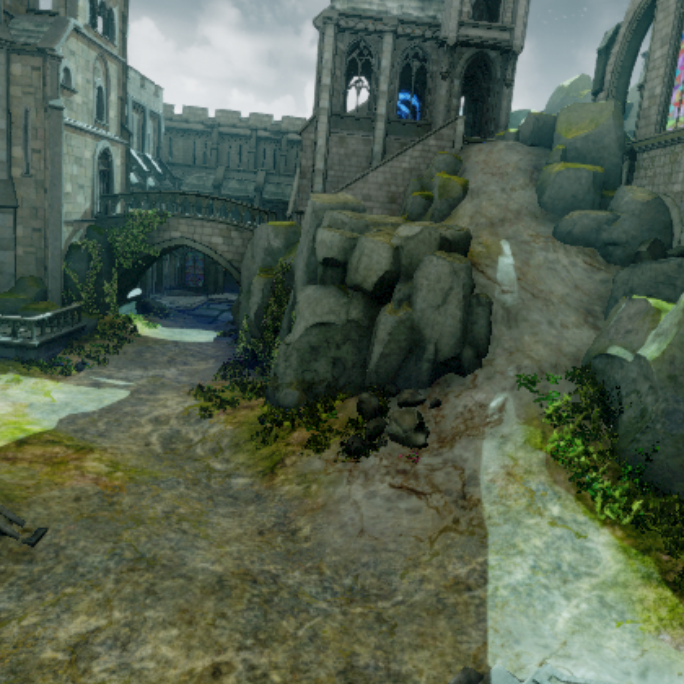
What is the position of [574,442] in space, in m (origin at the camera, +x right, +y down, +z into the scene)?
(6.13, 2.57, 13.58)

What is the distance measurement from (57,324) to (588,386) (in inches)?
846

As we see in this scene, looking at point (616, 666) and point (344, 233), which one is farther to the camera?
point (344, 233)

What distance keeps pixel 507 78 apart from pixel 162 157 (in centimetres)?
2890

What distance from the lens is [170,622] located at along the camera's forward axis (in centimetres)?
933

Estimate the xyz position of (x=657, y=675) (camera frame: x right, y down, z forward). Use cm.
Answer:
(507, 528, 850)

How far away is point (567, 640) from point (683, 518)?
4.51 metres

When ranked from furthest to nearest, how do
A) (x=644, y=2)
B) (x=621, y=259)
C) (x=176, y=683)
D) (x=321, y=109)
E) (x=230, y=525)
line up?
(x=321, y=109)
(x=644, y=2)
(x=621, y=259)
(x=230, y=525)
(x=176, y=683)

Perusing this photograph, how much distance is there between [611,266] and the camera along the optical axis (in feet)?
65.7

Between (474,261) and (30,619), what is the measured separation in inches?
627

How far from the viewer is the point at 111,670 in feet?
27.7

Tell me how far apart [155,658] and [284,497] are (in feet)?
18.9

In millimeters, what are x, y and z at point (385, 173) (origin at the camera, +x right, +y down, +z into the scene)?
(2451, -9418, 28042)

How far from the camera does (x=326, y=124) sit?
1152 inches

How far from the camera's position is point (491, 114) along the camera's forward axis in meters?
29.7

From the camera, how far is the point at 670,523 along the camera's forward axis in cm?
1121

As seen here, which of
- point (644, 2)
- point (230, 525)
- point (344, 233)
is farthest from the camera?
point (644, 2)

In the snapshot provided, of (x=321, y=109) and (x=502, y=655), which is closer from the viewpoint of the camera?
(x=502, y=655)

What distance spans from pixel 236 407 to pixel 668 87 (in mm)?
22591

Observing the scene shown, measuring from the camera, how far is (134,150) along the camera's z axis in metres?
38.3

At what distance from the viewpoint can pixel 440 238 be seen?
16.5 metres

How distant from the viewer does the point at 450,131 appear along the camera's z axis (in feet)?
90.0

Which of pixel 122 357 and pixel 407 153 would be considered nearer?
pixel 122 357
